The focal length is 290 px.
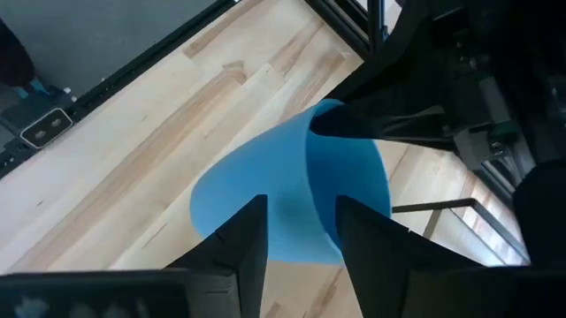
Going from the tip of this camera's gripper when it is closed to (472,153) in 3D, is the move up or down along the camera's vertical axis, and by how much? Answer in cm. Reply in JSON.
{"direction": "up", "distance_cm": 2.0}

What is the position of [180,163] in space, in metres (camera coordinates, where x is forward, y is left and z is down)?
(0.359, 0.126, 0.007)

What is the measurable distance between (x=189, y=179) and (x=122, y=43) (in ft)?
0.643

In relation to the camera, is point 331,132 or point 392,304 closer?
point 392,304

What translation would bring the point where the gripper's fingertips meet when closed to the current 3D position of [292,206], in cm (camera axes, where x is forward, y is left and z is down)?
(0.3, 0.6, 0.0)

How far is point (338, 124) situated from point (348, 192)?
0.044 meters

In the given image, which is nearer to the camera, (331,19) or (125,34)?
(125,34)

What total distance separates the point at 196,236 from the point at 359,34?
43.0cm

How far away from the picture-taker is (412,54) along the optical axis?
0.124m

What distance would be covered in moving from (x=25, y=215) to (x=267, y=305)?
0.280 meters

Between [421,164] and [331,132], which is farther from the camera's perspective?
[421,164]

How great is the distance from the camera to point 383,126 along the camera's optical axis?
0.136 m

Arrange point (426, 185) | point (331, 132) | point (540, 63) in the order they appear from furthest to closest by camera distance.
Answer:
point (426, 185), point (331, 132), point (540, 63)

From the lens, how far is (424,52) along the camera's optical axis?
12.1 cm

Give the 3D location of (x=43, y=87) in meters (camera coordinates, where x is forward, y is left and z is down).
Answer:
(0.282, 0.236, -0.069)

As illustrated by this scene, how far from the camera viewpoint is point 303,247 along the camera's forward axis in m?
0.119

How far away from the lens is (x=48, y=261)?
0.942ft

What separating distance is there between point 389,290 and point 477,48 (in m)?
0.098

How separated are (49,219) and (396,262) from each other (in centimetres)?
35.4

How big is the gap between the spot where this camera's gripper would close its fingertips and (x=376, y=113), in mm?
53

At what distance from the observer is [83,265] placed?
0.297m

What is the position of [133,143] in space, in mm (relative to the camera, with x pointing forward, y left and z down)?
(344, 178, -17)

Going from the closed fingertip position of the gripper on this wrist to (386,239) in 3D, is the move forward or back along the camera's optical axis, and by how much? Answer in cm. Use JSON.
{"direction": "back", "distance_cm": 3.7}

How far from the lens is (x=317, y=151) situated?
0.175 m

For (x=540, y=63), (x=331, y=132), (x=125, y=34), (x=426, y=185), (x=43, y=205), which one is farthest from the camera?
(x=426, y=185)

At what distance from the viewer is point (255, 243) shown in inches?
2.86

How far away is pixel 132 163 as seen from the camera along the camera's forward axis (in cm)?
33.8
